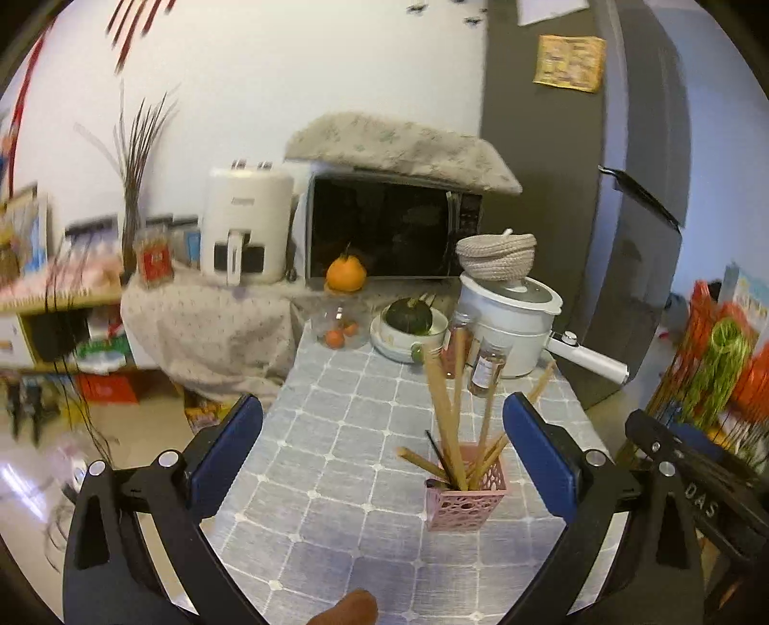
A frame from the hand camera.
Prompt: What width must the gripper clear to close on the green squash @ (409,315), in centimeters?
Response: ~10.3 cm

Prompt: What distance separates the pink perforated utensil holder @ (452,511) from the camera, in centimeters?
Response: ~27.5 cm

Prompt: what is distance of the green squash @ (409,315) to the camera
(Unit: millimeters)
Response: ~636 mm

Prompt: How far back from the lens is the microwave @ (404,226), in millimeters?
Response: ~708 mm

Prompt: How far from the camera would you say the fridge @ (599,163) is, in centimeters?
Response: ~53.3 cm

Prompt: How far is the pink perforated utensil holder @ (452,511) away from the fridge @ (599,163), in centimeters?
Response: ~81.1 cm

